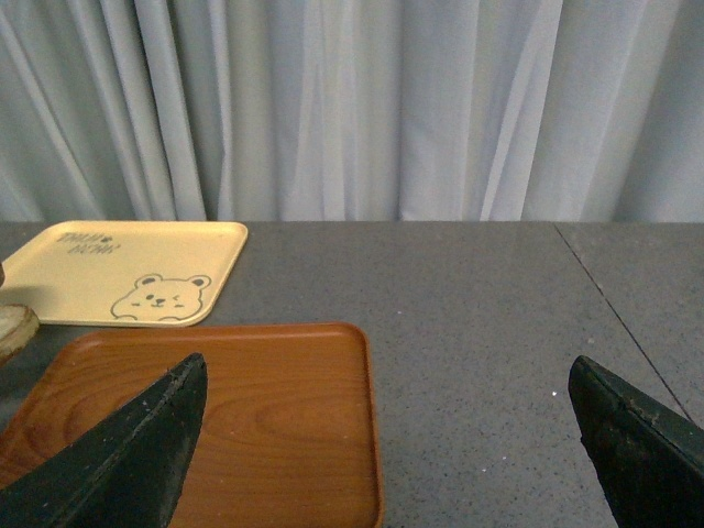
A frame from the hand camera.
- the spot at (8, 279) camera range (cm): 56.3
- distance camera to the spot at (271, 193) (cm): 67.8
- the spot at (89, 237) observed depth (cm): 65.6
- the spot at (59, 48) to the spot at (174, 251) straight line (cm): 30.1
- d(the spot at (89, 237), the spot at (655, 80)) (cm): 82.6
